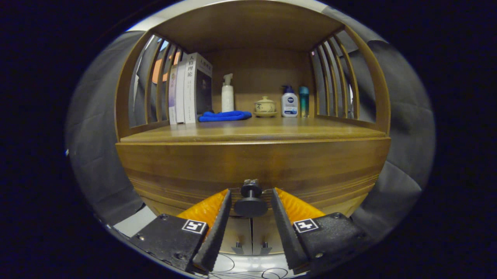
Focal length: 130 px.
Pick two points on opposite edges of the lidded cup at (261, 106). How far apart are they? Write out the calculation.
Real span ≈ 7.1 cm
Edge pixels: (254, 106), (275, 106)
Span in pixels = 275 - 254 = 21 px
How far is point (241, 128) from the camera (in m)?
0.190
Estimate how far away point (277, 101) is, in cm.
46.2
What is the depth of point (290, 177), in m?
0.145
